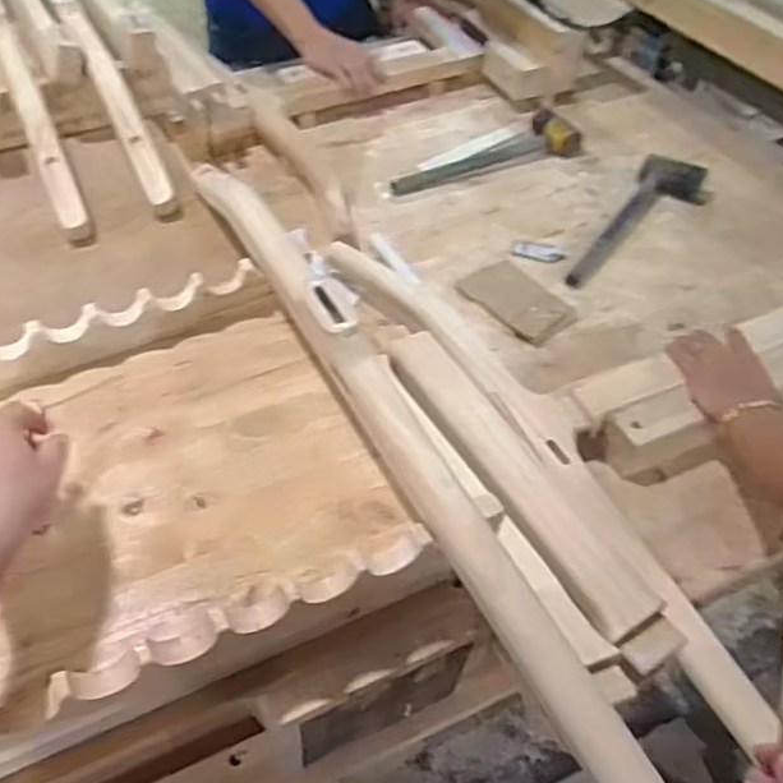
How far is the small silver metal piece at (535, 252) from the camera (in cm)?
106.8
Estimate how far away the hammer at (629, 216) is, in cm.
106.7
